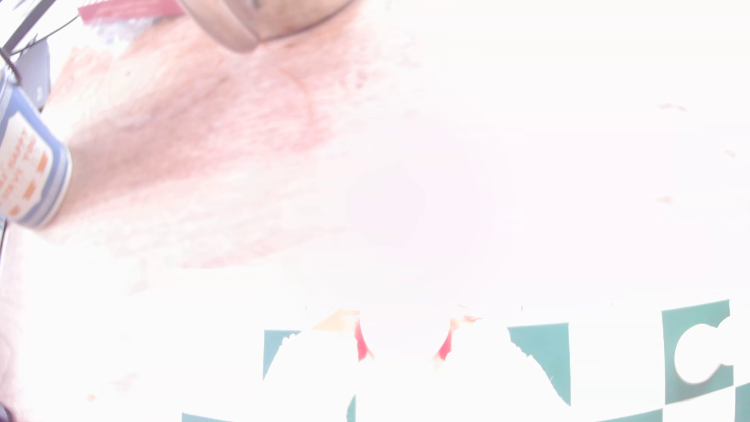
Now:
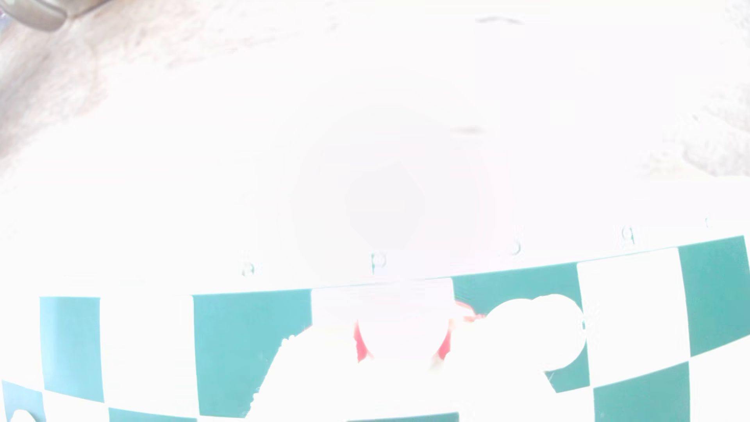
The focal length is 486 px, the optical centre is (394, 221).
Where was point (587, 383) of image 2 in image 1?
[733, 376]
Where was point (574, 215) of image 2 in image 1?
[727, 258]
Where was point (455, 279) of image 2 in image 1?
[662, 305]
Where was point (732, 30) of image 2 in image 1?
out of view
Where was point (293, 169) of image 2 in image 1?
[546, 220]
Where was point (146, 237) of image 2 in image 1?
[411, 272]
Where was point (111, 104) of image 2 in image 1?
[342, 143]
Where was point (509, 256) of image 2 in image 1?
[693, 288]
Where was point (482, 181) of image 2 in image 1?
[675, 234]
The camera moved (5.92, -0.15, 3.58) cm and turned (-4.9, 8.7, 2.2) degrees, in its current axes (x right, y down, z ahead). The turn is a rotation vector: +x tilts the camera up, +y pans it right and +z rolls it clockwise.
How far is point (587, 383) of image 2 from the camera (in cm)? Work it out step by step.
In image 1: (733, 376)
Lens distortion: too large to triangulate
Depth by eye ≈ 11.7 cm
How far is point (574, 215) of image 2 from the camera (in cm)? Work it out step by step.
In image 1: (727, 258)
Lens distortion: too large to triangulate
Depth by eye ≈ 13.3 cm
